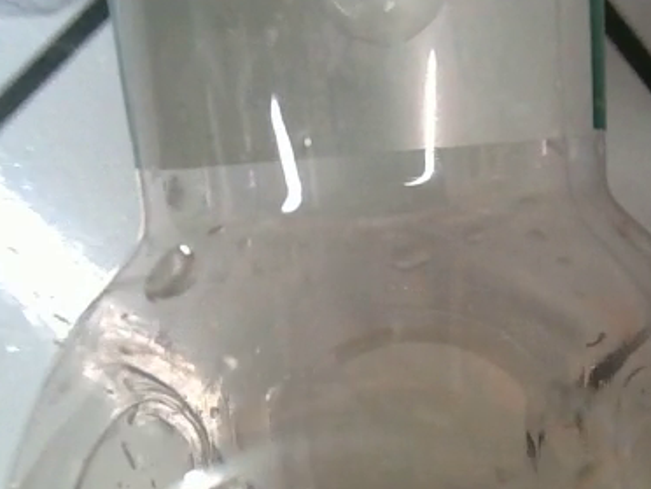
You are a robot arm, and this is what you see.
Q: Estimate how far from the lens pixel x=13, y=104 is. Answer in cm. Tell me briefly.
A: Roughly 12 centimetres.
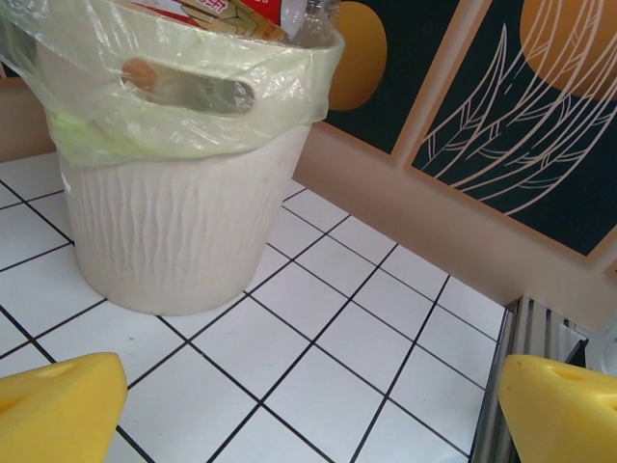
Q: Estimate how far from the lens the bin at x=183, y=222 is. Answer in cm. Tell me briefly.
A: Roughly 32 centimetres.
